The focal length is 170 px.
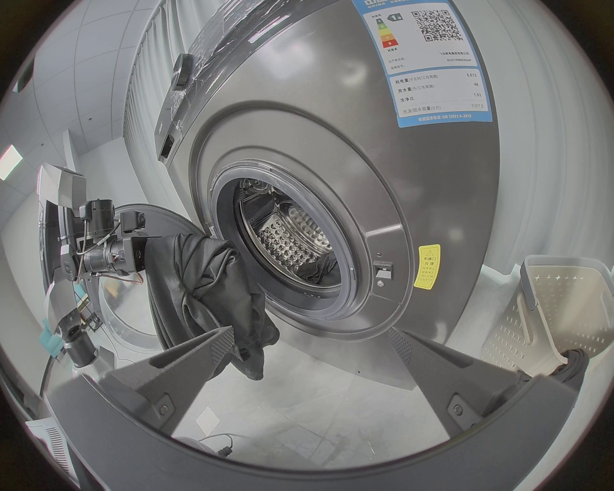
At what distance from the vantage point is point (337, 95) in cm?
9.7

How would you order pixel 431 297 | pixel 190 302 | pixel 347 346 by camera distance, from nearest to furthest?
pixel 431 297 → pixel 190 302 → pixel 347 346

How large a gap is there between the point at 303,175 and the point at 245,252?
11.92 inches

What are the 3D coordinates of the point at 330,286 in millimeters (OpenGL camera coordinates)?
(52, -95, -377)

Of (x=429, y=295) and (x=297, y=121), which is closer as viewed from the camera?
(x=297, y=121)

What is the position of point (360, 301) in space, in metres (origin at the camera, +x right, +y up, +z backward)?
(0.078, -0.082, -0.229)

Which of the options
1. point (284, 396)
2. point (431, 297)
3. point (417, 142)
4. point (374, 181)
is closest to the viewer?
point (417, 142)

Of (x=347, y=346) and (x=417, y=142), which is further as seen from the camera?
(x=347, y=346)

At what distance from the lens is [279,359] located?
1.854 feet

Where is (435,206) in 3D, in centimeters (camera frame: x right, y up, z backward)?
(9.9, 3.0, -10.8)

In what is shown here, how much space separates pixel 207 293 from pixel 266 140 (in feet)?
0.742

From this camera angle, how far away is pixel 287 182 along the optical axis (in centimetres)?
17.6

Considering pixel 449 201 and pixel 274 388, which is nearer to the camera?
pixel 449 201

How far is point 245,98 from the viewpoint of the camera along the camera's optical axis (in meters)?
0.131

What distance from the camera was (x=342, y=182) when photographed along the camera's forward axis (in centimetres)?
14.8

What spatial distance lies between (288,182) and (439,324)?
0.828 feet

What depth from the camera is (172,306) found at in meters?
0.194

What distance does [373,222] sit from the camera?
0.506 feet

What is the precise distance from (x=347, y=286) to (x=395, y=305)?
2.69 inches

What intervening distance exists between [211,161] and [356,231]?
252 mm

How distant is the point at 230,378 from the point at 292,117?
0.821 m

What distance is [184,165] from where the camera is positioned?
27.2cm

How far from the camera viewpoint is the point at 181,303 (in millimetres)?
195
